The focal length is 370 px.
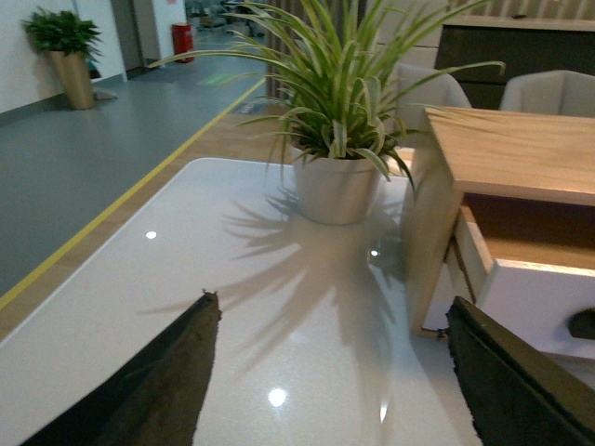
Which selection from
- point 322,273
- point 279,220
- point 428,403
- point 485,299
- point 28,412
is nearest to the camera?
point 428,403

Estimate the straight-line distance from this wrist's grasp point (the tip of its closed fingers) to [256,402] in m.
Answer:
0.03

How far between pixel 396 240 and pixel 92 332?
1.509 feet

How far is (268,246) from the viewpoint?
59.3 cm

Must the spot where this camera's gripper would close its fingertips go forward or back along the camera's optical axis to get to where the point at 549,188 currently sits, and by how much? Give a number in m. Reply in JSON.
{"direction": "forward", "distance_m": 0.214}

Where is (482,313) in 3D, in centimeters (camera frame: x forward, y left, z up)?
(8.6, -4.3, -2.0)

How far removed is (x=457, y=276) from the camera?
1.078 feet

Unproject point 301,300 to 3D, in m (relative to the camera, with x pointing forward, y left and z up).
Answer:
(0.494, -0.006, -0.096)

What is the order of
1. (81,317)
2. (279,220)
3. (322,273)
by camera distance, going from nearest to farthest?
(81,317), (322,273), (279,220)

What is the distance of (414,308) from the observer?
0.43 meters

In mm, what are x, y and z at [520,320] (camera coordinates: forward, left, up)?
(266, -162, -67)

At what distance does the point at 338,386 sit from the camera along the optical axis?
38.8 centimetres

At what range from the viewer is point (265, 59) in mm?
523

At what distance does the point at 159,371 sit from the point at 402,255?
1.812ft

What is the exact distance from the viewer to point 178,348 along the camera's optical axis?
0.242 ft

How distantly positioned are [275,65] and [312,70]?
55 millimetres

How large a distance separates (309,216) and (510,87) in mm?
895

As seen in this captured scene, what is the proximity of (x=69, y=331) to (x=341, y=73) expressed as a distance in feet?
1.54

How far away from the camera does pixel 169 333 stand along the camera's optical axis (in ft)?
0.26

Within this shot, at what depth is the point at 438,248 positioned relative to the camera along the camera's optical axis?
364mm

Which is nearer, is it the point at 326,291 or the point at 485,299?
the point at 485,299

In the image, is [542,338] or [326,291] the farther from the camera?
[326,291]

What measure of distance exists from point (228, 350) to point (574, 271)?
33.4cm

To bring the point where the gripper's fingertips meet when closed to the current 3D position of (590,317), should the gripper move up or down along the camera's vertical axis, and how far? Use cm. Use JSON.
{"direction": "down", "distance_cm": 4.0}

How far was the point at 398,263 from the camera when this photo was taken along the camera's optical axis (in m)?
0.57

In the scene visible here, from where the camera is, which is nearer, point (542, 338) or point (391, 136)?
point (542, 338)

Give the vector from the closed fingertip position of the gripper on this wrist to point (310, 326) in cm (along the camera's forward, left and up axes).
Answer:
(35.5, -0.8, -10.0)
